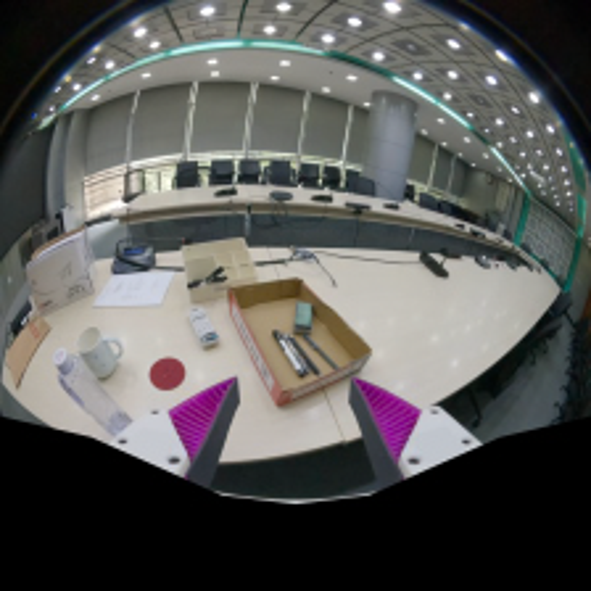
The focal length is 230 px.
Kindly provide the distance between the long conference table located at (370, 217) and the shallow cardboard tray located at (280, 339). Use inches. Answer: approximately 78.5 inches
Camera-to-long conference table located at (370, 217) range? Use inches. Answer: approximately 85.0 inches
From where this photo was taken, how far away is the surface at (391, 288)? Use inches. Answer: approximately 34.0 inches
